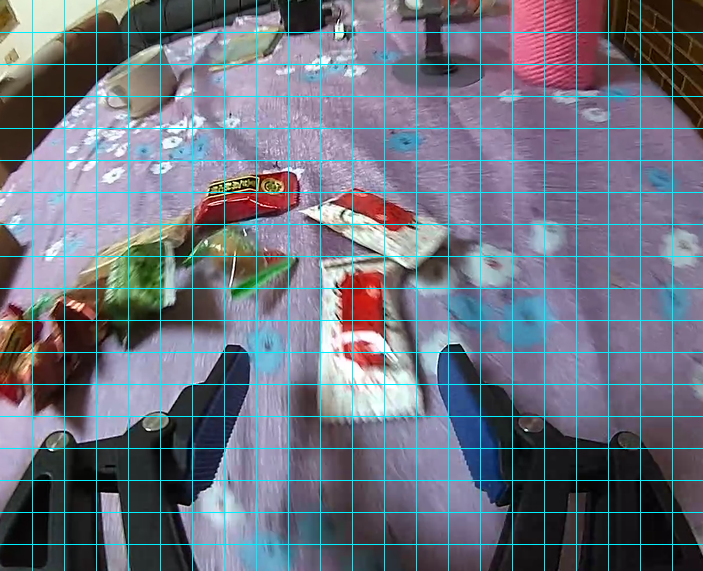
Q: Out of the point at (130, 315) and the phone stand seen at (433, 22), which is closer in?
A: The point at (130, 315).
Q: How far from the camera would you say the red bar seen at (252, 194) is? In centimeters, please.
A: 19.2 centimetres, roughly.
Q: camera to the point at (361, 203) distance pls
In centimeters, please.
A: Approximately 16.4 centimetres.
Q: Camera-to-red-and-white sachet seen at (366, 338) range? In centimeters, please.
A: Looks like 13.7 centimetres.
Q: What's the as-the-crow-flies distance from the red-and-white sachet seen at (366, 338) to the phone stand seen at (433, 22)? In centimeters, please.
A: About 26.5 centimetres, straight-line.
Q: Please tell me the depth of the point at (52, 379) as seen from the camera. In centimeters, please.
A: 14.3 centimetres or so.
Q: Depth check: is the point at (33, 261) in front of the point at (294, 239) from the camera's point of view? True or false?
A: False.
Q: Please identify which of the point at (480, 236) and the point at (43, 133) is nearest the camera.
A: I'd say the point at (480, 236).
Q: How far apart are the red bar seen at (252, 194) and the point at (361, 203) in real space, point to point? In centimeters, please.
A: Just about 6.8 centimetres.
